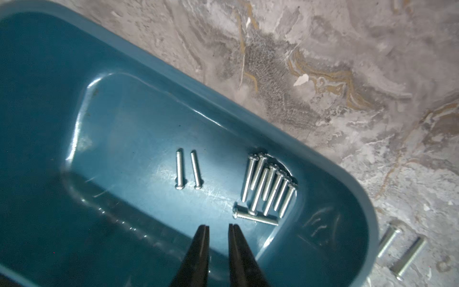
Ignoring sideways offset, the screw at (239, 214) is ahead of the fingertips along the gripper's pointing direction by 1.9 inches.
The left-right offset of the screw at (239, 214) with respect to the end effector is 0.7 inches to the right.
